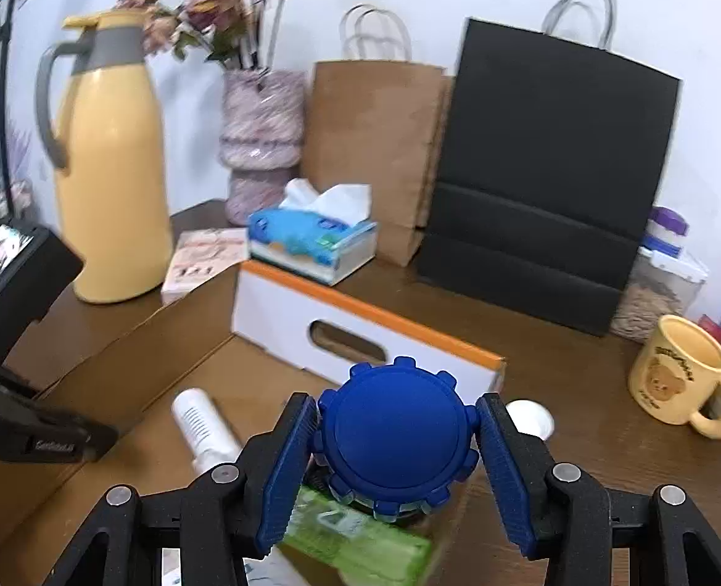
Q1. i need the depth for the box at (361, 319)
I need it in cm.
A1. 26.9cm.

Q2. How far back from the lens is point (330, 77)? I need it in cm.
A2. 47.5cm.

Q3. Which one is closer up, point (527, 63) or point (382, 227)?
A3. Point (527, 63).

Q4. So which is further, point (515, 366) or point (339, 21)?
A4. Point (339, 21).

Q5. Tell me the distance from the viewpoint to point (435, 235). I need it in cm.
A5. 43.2cm.

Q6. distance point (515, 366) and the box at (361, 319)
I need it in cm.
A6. 16.9cm.

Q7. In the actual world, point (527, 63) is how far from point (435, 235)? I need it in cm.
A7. 22.5cm.

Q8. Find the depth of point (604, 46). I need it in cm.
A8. 33.0cm.

